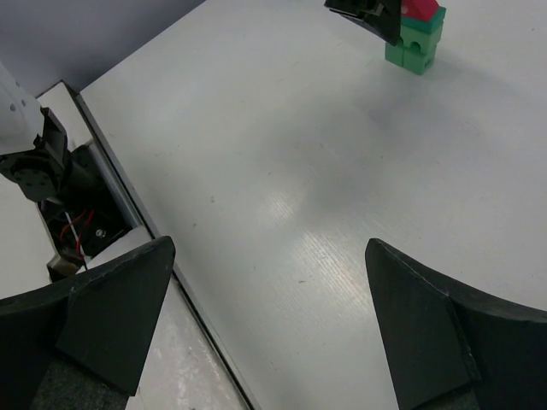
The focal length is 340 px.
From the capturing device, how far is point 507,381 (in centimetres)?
5.9

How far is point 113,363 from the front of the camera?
9.9 centimetres

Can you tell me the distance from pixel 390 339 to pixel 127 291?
0.292 feet

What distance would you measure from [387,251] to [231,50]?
1.773 ft

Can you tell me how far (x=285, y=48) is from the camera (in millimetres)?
538

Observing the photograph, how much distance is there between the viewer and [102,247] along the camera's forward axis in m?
0.449

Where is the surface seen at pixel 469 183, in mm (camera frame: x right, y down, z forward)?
(210, -21, 371)

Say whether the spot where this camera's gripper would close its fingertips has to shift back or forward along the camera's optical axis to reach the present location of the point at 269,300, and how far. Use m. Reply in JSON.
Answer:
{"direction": "forward", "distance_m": 0.223}

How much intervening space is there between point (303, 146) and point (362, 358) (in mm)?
263

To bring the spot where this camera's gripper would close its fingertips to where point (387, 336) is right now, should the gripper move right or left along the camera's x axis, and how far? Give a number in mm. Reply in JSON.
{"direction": "right", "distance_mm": 43}

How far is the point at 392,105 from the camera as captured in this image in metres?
0.440

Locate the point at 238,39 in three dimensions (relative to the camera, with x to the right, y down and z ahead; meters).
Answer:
(-0.073, -0.281, 0.576)

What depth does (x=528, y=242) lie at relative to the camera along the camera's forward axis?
1.085 feet

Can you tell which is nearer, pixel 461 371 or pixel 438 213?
pixel 461 371

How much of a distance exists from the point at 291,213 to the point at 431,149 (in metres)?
0.185

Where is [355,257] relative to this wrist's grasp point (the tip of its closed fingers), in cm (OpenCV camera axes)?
(8.7, 4.1, 21.9)

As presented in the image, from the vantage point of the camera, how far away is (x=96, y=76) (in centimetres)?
67.7

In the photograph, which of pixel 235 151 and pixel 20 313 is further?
pixel 235 151

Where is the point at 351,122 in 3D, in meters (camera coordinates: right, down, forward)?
(0.094, -0.106, 0.445)

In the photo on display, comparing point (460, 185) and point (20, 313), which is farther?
point (460, 185)

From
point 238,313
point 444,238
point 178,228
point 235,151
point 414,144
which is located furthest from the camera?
point 235,151

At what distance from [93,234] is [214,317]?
21.9 cm

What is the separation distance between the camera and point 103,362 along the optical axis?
0.094 metres

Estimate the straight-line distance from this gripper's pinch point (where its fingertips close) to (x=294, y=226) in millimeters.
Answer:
254

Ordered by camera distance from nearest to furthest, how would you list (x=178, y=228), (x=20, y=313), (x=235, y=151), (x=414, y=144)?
(x=20, y=313)
(x=414, y=144)
(x=178, y=228)
(x=235, y=151)

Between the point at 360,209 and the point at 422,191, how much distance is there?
0.238 ft

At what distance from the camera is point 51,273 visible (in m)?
0.465
